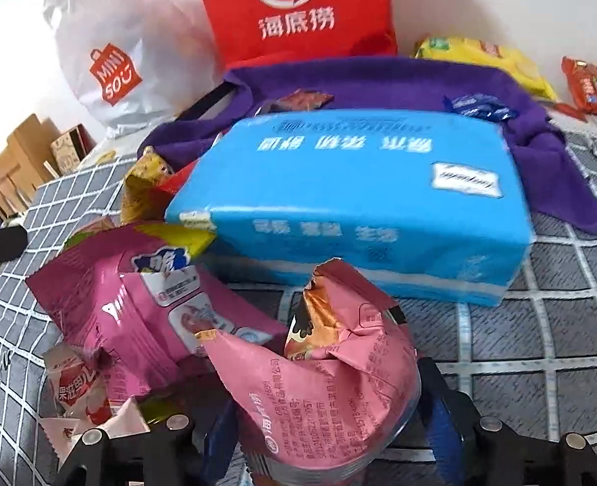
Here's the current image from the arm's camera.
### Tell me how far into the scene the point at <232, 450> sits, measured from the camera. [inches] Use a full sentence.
The range from the camera to the point at <232, 450> is 2.9 inches.

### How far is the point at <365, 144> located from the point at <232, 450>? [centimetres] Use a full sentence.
Between the point at <365, 144> and the point at <232, 450>, the distance is 12.3 centimetres.

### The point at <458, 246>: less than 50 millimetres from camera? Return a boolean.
false

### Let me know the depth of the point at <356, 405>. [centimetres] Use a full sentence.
The distance between the lens and the point at <356, 405> is 6.5 centimetres.

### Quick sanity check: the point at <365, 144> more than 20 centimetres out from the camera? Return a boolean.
false

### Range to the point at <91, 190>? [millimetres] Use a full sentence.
The point at <91, 190> is at a depth of 309 millimetres.

